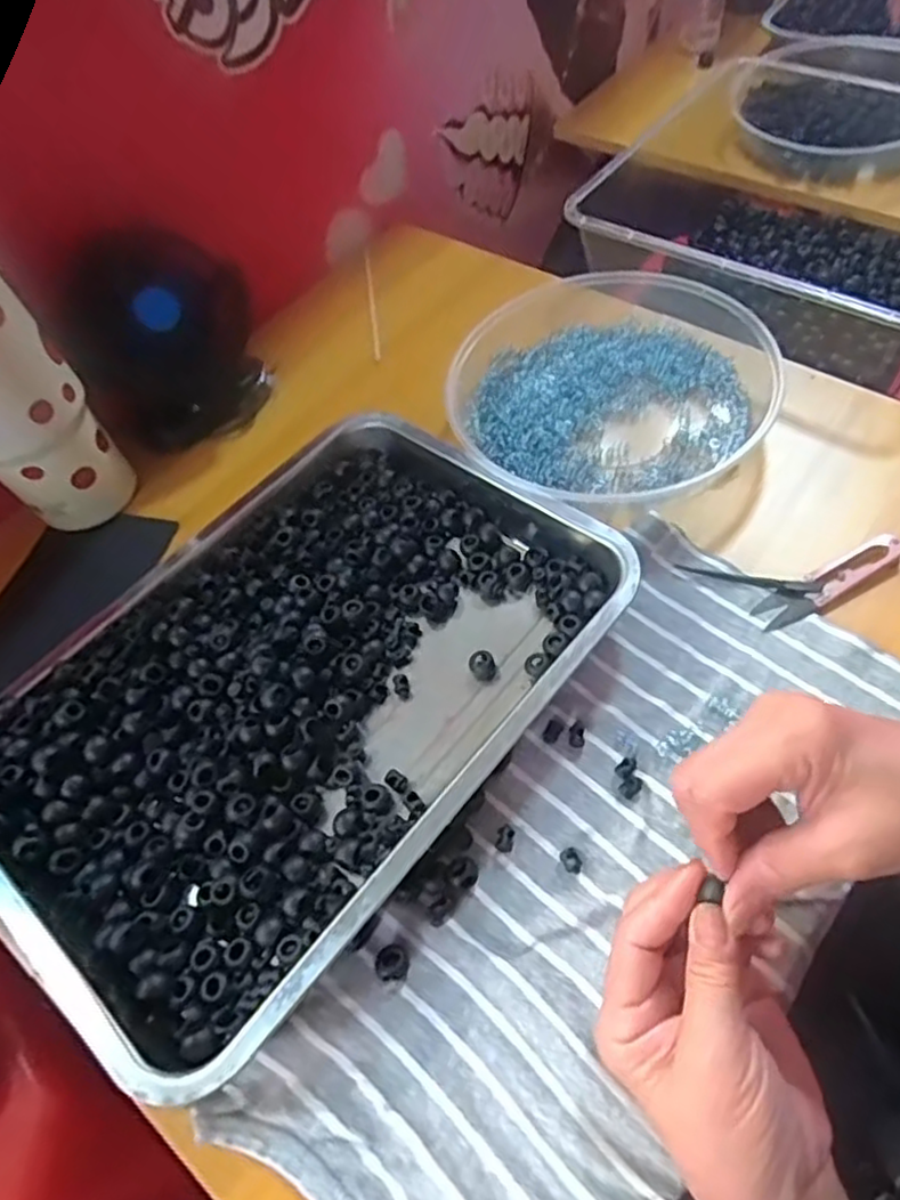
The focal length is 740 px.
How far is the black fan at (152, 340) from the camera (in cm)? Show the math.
Opposite edges: (162, 229), (162, 454)
True size ≈ 16.4 cm
Size in the image = 454 − 229 = 225 px
Depth = focal length × true size ÷ size in the image = 740 × 16.4 ÷ 225 = 53.9 cm
